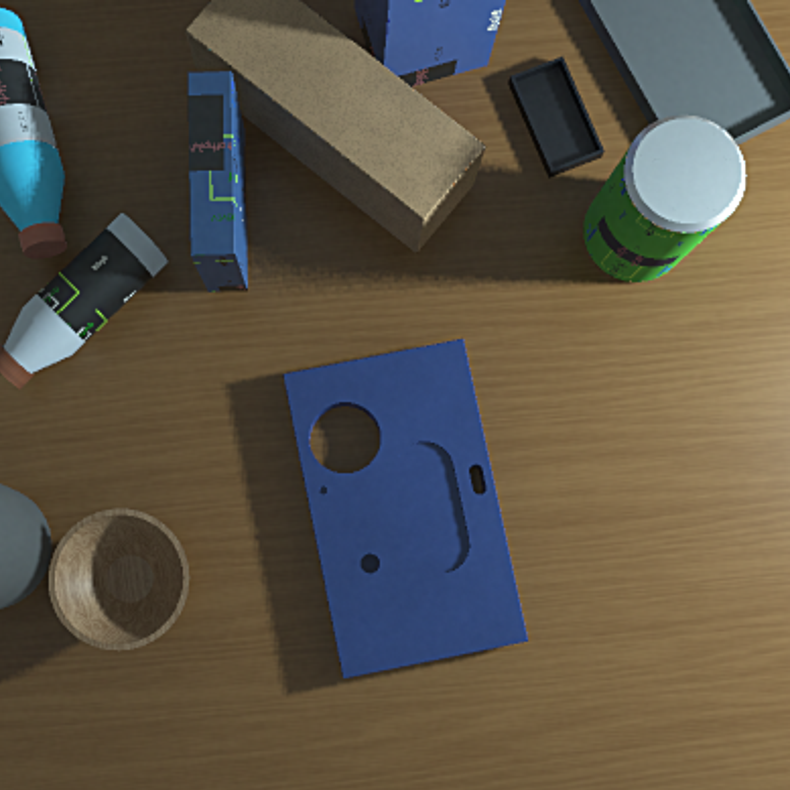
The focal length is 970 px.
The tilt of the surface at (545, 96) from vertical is 90°.
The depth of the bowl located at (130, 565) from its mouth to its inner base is 34 millimetres.
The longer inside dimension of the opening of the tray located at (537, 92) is 72 millimetres.
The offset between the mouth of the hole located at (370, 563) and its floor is 9 millimetres.
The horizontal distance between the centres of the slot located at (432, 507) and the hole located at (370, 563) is 58 millimetres.
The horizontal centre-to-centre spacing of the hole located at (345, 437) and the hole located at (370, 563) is 88 millimetres.
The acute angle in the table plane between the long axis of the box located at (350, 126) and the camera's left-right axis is 39°.
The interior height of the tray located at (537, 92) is 8 millimetres.
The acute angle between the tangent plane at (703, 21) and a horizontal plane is 0°.
